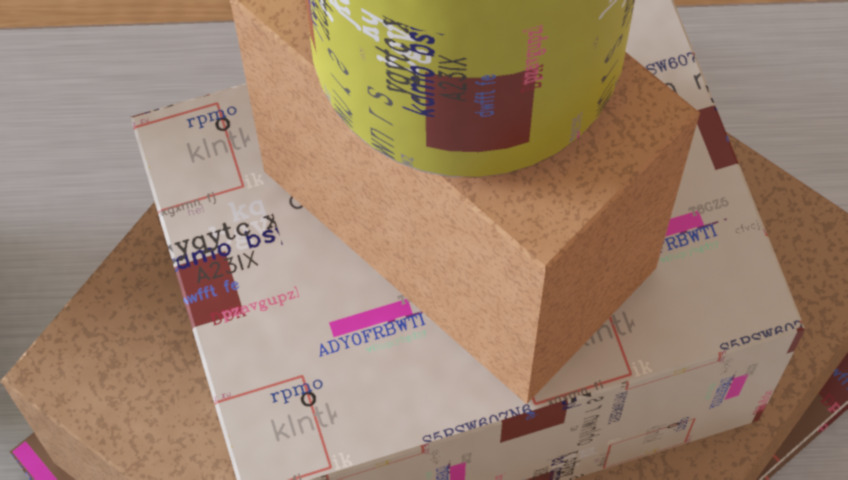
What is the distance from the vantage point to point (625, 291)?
1.734 feet

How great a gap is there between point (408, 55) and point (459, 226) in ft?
0.25

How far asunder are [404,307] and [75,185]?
0.27 m

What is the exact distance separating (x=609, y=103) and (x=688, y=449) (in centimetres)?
18.8

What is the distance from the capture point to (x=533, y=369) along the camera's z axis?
503mm

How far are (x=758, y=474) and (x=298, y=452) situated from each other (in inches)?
8.67

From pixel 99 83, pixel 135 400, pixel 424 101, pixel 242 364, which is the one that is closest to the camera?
pixel 424 101

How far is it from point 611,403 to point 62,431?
171 millimetres

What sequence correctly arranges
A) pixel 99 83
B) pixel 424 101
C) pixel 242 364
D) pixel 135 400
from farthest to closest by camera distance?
pixel 99 83
pixel 135 400
pixel 242 364
pixel 424 101

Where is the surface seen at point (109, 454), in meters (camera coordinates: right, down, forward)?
(-0.089, 0.061, 0.613)

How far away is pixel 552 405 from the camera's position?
0.53 m

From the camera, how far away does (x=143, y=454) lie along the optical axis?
24.13 inches

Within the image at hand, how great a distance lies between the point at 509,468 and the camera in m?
0.57

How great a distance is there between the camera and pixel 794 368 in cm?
62.1

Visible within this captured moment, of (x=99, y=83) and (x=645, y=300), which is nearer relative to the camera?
(x=645, y=300)

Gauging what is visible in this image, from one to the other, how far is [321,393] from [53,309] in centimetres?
24.8

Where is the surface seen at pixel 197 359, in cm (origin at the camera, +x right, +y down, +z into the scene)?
(-6.5, 3.5, 62.3)

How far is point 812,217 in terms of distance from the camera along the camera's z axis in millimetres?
637

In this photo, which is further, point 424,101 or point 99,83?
point 99,83

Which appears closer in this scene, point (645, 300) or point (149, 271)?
point (645, 300)

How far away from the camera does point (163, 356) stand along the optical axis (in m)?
0.62

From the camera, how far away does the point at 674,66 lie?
561 millimetres

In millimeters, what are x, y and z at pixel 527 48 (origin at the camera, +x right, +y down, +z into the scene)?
(19, -34, 386)
